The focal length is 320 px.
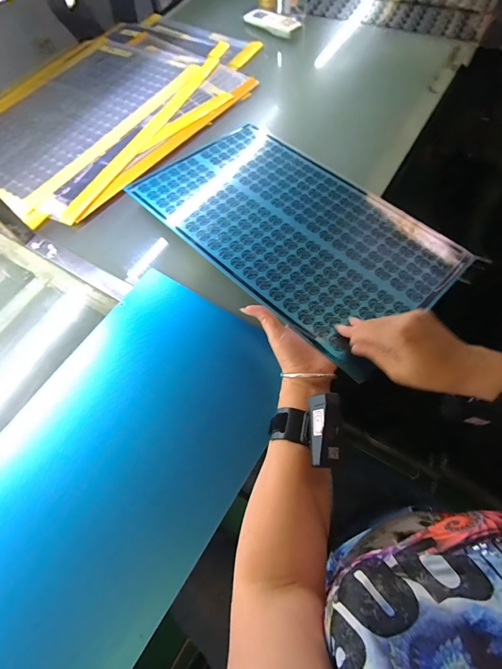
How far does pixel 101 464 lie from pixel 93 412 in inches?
2.64

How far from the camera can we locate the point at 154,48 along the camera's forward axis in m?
0.775

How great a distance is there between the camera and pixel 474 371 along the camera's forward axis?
315 mm

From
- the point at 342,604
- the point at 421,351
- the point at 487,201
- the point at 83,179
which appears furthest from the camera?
the point at 487,201

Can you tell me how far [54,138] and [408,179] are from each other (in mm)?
1303

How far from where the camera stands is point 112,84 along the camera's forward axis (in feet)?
2.400

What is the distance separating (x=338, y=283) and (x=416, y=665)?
39.1cm

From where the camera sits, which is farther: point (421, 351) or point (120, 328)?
point (120, 328)

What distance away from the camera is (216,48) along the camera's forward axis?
0.765 meters

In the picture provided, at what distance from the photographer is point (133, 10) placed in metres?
1.431

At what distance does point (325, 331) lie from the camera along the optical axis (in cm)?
42.4

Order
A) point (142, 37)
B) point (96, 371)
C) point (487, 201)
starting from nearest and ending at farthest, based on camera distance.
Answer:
point (96, 371)
point (142, 37)
point (487, 201)

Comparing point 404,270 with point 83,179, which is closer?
point 404,270

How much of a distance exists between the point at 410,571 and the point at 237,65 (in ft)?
3.105

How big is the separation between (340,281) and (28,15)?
185.2 centimetres

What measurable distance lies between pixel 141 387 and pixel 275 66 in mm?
979

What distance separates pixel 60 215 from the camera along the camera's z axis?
583 millimetres

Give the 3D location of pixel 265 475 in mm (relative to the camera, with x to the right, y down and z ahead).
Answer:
(15, 146, 332)

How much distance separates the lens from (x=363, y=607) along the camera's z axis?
20.5 cm

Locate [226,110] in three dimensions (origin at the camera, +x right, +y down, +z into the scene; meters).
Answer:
(-0.052, -0.483, 0.691)

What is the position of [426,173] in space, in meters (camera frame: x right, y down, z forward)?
(0.730, -0.669, 1.336)

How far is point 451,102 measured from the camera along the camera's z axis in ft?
4.185

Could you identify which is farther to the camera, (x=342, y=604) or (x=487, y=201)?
(x=487, y=201)
